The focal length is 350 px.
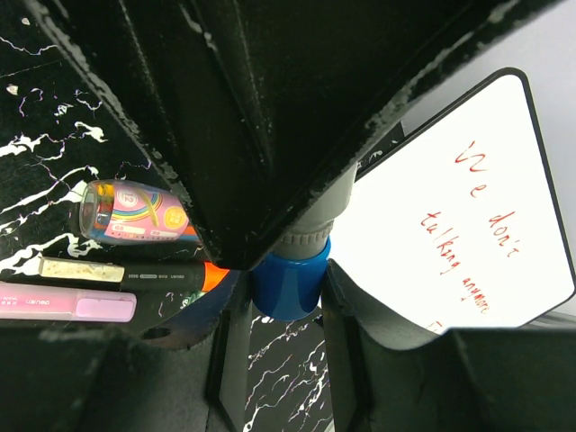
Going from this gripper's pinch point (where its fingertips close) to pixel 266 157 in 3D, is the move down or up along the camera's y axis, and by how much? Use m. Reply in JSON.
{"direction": "up", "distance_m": 0.032}

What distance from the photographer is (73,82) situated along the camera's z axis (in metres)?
0.26

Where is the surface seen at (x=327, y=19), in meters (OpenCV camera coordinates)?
(0.005, -0.029, 0.051)

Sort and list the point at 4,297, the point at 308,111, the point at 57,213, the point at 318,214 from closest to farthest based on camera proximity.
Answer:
the point at 308,111 < the point at 318,214 < the point at 4,297 < the point at 57,213

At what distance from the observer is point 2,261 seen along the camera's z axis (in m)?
0.24

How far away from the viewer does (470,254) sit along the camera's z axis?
1.392 ft

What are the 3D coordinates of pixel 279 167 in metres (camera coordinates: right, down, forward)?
(-0.002, -0.010, 0.070)

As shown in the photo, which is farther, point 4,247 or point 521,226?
point 521,226

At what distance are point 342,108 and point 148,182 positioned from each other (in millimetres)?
280

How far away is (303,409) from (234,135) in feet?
1.52

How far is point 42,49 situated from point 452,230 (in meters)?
0.41

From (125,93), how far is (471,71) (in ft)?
1.63

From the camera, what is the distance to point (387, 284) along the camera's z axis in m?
0.42

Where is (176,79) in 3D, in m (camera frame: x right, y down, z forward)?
(-0.020, -0.025, 0.062)

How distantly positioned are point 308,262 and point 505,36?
0.08 m

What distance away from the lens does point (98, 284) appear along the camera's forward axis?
279 millimetres

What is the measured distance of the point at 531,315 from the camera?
0.53 metres

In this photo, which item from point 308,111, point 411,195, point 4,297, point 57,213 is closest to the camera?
point 308,111

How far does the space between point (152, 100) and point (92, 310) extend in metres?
0.25

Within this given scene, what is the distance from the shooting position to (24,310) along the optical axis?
0.24 m

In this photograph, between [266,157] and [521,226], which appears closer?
[266,157]

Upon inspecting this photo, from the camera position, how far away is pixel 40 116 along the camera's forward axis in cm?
25.1

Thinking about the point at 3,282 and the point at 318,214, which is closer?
the point at 318,214

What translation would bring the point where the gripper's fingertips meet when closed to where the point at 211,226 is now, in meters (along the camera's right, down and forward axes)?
(-0.018, -0.018, -0.063)

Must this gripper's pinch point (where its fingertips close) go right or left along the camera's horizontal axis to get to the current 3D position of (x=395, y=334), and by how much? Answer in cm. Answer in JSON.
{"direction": "right", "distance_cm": 2.2}

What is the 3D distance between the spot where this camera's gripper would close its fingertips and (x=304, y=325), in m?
0.32

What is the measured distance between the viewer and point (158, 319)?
31.8 cm
